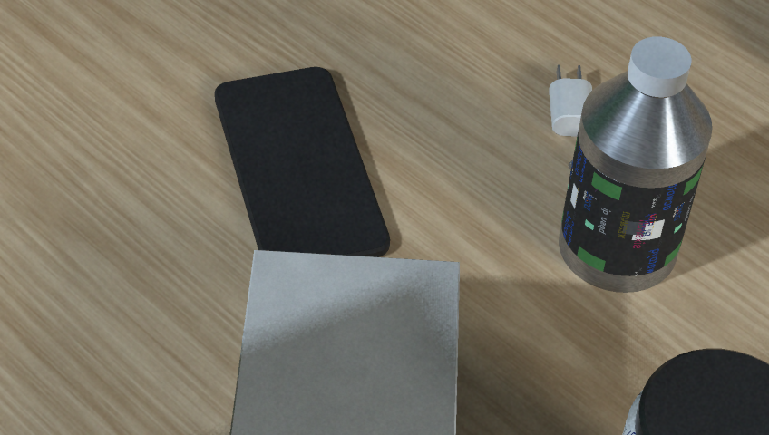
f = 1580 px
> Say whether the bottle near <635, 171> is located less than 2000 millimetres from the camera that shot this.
Yep
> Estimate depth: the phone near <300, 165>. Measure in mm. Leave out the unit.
920
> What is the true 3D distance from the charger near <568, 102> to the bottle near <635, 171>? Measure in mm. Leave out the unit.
151
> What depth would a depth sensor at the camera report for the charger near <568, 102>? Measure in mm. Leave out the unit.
946
